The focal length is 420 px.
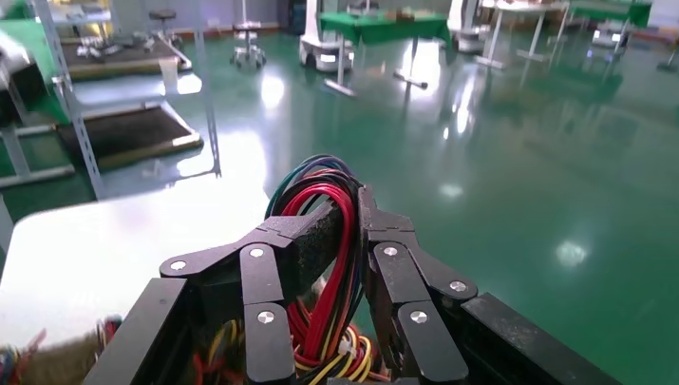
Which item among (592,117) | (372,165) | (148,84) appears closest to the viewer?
(148,84)

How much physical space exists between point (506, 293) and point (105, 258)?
159.9 centimetres

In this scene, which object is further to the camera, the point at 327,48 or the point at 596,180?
the point at 327,48

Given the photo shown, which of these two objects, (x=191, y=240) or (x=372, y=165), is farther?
(x=372, y=165)

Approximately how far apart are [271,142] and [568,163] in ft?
6.91

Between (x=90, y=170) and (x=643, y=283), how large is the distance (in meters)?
2.41

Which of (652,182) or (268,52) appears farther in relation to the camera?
(268,52)

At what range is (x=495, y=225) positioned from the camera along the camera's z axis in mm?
2266

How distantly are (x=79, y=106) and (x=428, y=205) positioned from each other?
1.77m

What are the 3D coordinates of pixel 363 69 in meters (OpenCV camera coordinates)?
(0.262, -1.384, 4.686)

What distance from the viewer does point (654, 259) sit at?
6.917ft

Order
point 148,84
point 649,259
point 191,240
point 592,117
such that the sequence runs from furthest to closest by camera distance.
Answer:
point 592,117
point 649,259
point 148,84
point 191,240

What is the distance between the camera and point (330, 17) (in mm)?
3734

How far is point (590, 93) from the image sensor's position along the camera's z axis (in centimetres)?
439.2

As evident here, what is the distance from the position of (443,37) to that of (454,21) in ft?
6.79

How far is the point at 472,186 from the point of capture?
8.565ft

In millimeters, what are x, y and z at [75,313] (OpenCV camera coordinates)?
(-478, 218, 725)

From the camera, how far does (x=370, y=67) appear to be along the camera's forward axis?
4.79 m

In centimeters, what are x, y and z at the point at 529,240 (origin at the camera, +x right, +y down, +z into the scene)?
(97.9, 25.0, 217.7)

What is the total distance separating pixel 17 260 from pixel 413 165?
90.51 inches

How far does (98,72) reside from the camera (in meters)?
1.56

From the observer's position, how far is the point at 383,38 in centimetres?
361.4

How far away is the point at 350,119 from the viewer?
3.42 m
